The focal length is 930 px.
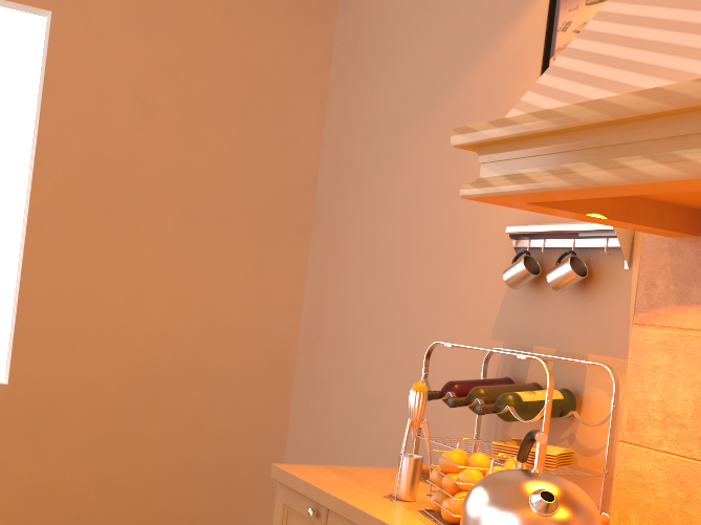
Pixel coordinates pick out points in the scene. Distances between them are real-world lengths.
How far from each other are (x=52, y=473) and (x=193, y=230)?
3.48 feet

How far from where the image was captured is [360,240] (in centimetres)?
348

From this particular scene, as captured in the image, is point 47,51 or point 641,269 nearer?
point 641,269

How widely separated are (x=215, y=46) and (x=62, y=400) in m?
1.48

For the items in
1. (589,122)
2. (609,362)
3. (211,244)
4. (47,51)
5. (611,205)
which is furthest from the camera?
(211,244)

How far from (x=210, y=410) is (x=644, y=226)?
2.20m

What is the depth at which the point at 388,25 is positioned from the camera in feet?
11.5

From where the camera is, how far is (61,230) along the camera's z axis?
3361mm

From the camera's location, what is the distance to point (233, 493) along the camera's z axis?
146 inches

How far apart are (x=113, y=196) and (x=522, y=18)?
1.61 meters

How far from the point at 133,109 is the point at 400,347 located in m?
1.36

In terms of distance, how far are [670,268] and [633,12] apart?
23.8 inches

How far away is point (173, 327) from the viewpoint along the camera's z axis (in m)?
3.57

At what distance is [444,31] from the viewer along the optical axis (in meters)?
3.16

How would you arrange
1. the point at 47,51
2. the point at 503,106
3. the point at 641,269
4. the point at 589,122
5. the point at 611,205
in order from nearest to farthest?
the point at 589,122
the point at 611,205
the point at 641,269
the point at 503,106
the point at 47,51

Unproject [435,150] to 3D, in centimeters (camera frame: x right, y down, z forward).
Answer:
(28, -37, 312)

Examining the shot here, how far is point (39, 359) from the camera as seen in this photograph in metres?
3.33

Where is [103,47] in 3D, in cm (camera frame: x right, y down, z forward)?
(-92, -80, 343)

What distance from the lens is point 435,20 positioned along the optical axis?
10.6ft

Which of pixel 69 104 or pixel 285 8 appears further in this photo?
pixel 285 8

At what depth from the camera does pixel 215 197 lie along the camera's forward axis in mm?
3649

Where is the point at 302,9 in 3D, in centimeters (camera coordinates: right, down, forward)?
(-20, -103, 382)

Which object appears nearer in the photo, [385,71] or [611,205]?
[611,205]
